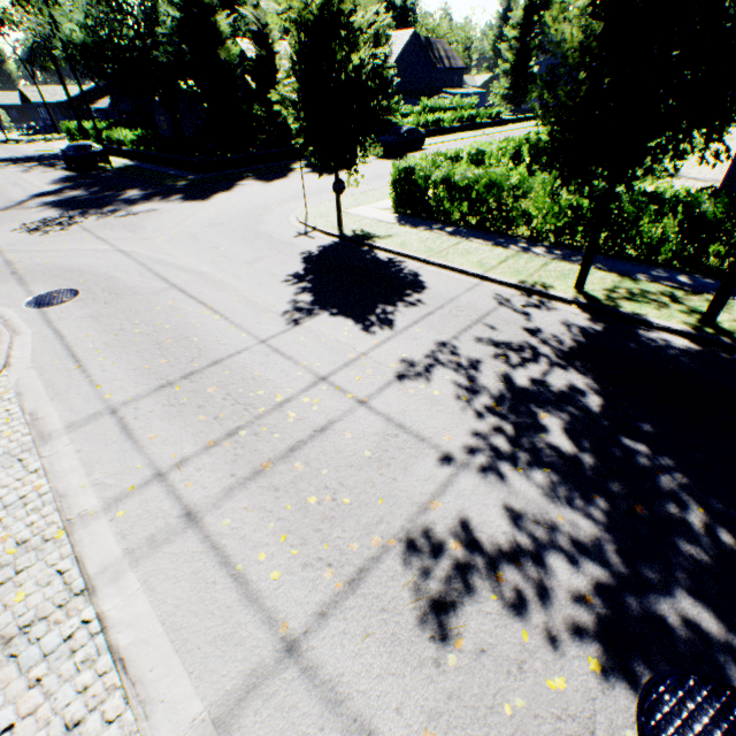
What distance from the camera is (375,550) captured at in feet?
12.6

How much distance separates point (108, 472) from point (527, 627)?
16.7 ft

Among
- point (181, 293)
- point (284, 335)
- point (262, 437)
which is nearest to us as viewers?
point (262, 437)

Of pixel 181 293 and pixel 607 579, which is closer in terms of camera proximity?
pixel 607 579

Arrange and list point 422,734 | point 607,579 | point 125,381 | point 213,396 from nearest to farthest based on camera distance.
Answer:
1. point 422,734
2. point 607,579
3. point 213,396
4. point 125,381

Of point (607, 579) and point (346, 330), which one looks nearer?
point (607, 579)

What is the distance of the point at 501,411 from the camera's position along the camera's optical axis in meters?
5.46

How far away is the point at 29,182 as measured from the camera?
23.6m

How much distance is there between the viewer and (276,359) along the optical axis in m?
6.71

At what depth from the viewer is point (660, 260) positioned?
980 cm

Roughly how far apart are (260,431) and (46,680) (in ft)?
9.82

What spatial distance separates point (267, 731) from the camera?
277 centimetres

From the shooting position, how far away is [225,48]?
2275cm

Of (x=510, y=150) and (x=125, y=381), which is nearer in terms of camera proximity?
(x=125, y=381)

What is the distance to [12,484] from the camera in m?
4.64

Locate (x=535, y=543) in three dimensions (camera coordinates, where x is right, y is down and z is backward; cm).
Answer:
(175, 184, -385)

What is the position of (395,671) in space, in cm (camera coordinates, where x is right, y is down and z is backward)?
(22, 250, -303)

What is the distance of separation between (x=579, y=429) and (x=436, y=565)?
2887 millimetres

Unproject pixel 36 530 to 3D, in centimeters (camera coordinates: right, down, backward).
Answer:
(-372, 183, -413)

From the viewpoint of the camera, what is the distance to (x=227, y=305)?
8539 mm

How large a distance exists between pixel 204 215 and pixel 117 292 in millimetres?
7372

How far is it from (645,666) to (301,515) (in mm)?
3332

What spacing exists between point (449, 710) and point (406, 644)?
20.2 inches
